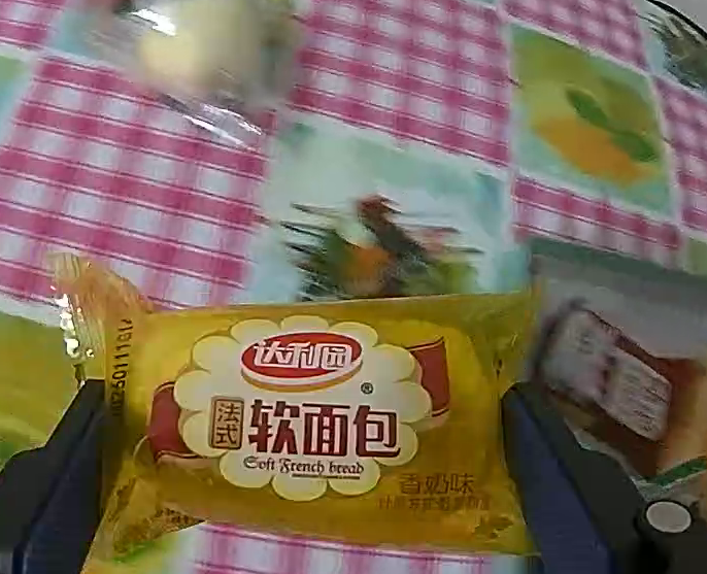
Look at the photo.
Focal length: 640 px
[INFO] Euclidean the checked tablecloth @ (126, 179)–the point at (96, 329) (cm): 17.1
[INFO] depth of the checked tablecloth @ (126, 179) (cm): 26.0
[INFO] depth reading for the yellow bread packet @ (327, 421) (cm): 9.9
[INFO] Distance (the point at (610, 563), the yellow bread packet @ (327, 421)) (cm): 4.9
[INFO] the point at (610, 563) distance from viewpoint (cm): 6.9
